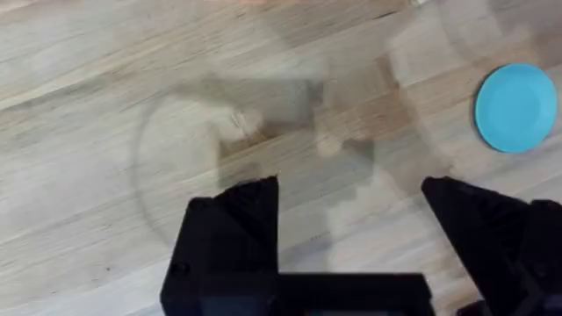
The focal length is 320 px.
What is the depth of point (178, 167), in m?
0.38
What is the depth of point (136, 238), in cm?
38.4
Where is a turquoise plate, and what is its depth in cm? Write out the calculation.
Location: (515, 108)
Endpoints: (514, 63), (514, 152)
Span in pixels = 152 − 63 = 89 px
True span ≈ 11.4 cm
Distance from the camera = focal length × true span ÷ span in pixels = 320 × 11.4 ÷ 89 = 41.0 cm
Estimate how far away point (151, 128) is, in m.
0.37
